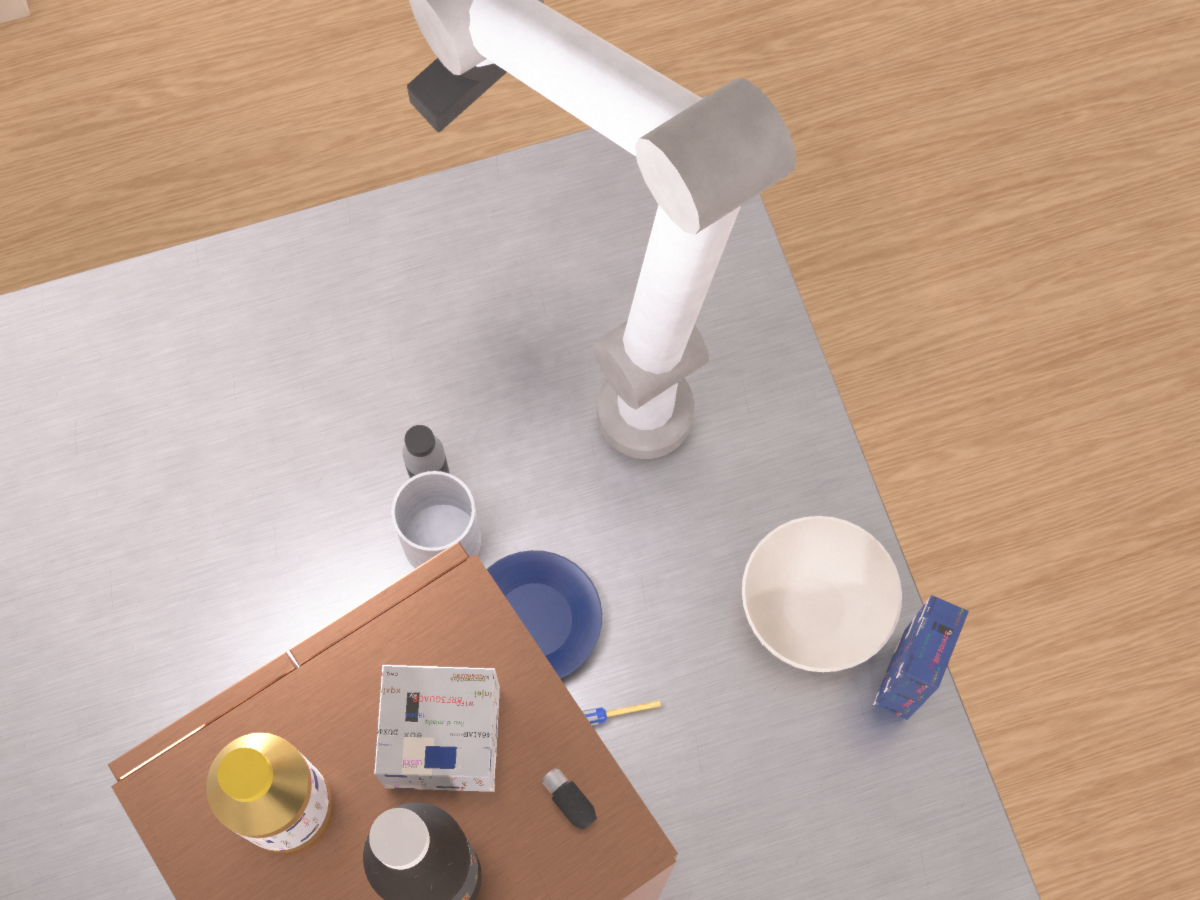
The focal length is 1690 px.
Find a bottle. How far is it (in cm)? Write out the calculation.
Position in the image: (268, 793)
Endpoints: (232, 830), (304, 758)
Apparent size = sqrt((304 - 232)^2 + (830 - 758)^2) = 102 px
Physical size: about 5.9 cm
Depth = focal length * physical size / apparent size = 1690 * 5.9 / 102 = 97.8 cm
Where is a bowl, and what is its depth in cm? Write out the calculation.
Position in the image: (821, 594)
Endpoints: (742, 594), (901, 594)
Apparent size = 901 - 742 = 159 px
Physical size: about 16.2 cm
Depth = focal length * physical size / apparent size = 1690 * 16.2 / 159 = 172.2 cm
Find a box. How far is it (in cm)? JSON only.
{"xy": [921, 657], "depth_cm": 159.6}
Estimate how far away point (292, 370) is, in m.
1.868
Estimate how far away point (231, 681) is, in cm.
175.3
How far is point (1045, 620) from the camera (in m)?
2.715
